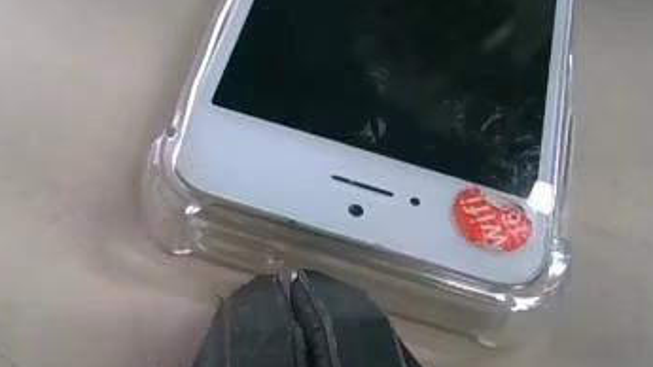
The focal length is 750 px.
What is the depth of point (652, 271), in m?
0.115
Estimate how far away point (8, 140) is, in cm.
11.3
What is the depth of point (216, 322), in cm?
8.4
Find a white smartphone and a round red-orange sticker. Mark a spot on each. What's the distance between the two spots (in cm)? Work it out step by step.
White smartphone: at (404, 23), depth ≈ 12.0 cm
Round red-orange sticker: at (489, 214), depth ≈ 10.4 cm
Offset in the image plane ≈ 3.3 cm
Depth offset = 12.0 − 10.4 = 1.6 cm
Straight-line distance = √(offset in the image plane² + depth offset²) = √(3.3² + 1.6²) = 3.7 cm
